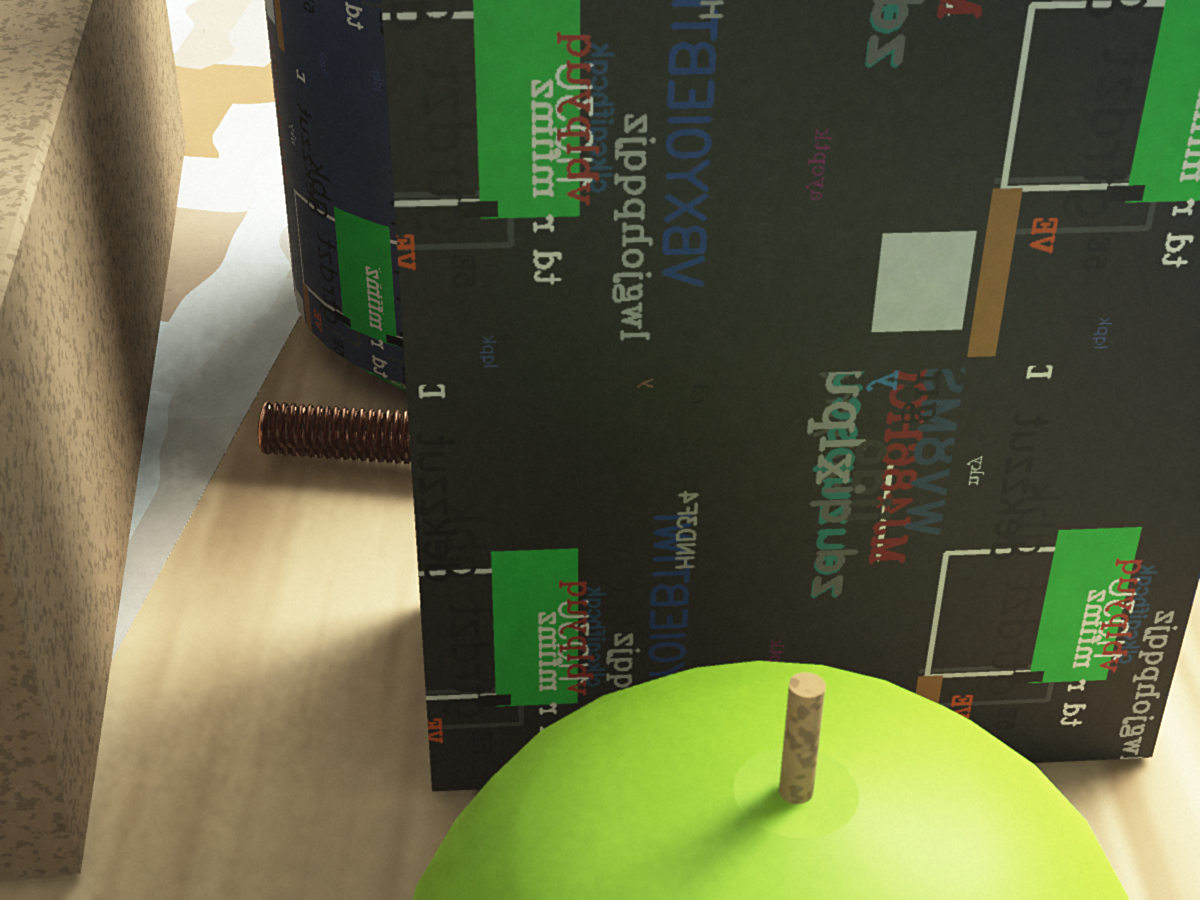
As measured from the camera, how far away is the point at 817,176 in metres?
0.158

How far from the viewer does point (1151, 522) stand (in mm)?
185

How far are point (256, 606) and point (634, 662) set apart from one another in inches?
2.44

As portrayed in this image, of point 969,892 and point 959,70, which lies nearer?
point 969,892

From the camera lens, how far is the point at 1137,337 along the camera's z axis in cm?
17.1

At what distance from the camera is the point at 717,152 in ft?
0.513

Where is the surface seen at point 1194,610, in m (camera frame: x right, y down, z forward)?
(0.079, 0.021, 0.229)

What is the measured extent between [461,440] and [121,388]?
0.285ft

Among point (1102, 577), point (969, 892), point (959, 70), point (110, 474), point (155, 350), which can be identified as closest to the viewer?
point (969, 892)

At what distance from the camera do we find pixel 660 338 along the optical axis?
0.548 feet

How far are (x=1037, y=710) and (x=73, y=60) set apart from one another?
144 mm

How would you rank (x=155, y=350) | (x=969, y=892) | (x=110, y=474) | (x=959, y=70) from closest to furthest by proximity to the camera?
(x=969, y=892)
(x=959, y=70)
(x=110, y=474)
(x=155, y=350)

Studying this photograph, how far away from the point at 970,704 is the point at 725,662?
30mm

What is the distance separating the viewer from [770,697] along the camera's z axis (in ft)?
0.435

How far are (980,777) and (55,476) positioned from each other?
0.110 m

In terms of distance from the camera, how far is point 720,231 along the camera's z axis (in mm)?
161

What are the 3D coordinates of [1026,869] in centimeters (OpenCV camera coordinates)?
(3.0, 3.0, 12.2)

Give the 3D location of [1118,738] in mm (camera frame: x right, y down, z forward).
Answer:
(61, 34, 203)

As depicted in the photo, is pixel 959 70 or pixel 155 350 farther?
pixel 155 350

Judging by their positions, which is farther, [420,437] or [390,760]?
[390,760]

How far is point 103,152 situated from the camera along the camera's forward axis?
23.9 cm

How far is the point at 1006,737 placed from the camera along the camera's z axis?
0.661 feet

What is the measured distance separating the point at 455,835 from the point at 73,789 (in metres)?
0.070
